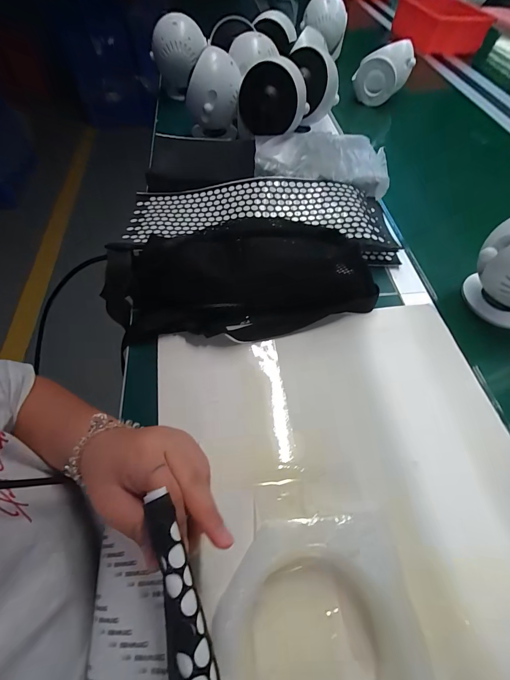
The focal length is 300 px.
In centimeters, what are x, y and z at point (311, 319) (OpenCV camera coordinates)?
(6.8, -2.5, 36.0)

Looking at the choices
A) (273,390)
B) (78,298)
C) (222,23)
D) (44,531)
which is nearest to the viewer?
(44,531)

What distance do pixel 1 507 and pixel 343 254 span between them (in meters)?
0.372

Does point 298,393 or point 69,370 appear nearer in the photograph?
point 298,393

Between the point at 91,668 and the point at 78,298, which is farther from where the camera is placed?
the point at 78,298

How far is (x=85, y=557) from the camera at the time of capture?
25.4 centimetres

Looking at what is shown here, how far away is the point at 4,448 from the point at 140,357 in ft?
0.454

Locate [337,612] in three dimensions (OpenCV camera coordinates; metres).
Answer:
(0.063, 0.206, 0.228)

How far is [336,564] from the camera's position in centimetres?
24.2

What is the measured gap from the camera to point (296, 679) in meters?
0.210

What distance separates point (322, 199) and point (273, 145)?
0.142m

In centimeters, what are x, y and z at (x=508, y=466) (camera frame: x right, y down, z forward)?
(23.8, 11.9, 28.3)

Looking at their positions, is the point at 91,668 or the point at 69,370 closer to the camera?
the point at 91,668

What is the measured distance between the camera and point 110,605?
213mm

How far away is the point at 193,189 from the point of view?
1.537 ft

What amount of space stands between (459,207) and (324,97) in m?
0.871

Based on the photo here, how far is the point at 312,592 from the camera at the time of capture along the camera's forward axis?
0.767 feet

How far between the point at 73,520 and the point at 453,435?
0.362 meters

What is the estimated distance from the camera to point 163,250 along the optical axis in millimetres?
317

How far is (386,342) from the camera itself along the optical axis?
0.359 metres

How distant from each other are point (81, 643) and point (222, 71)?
2.423 ft

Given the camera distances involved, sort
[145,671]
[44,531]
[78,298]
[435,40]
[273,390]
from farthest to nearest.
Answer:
[435,40] → [78,298] → [273,390] → [44,531] → [145,671]

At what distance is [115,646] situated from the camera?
19.8 cm
